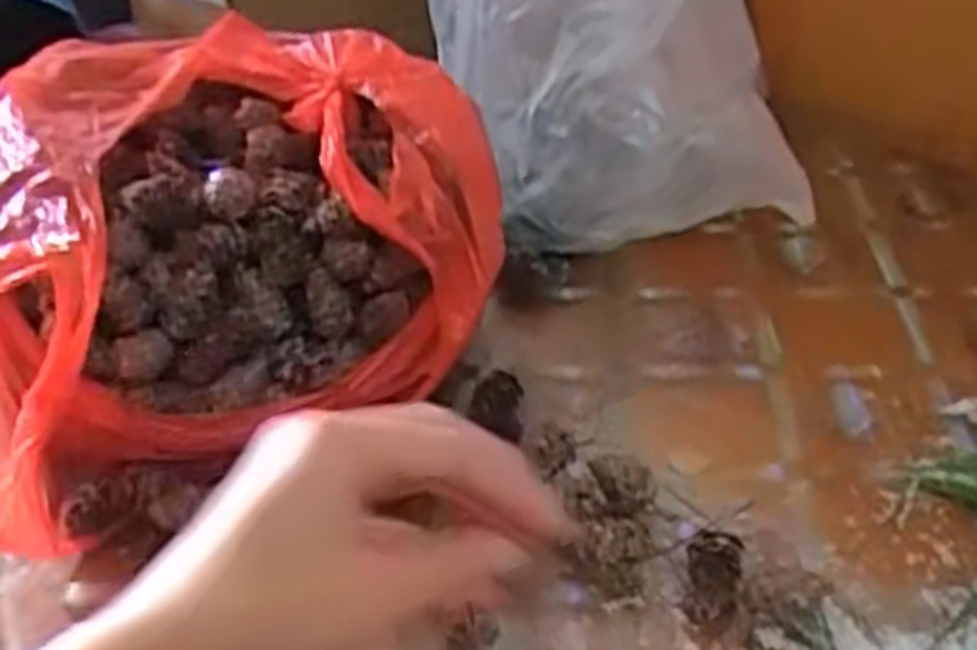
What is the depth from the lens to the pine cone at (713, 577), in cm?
48.7
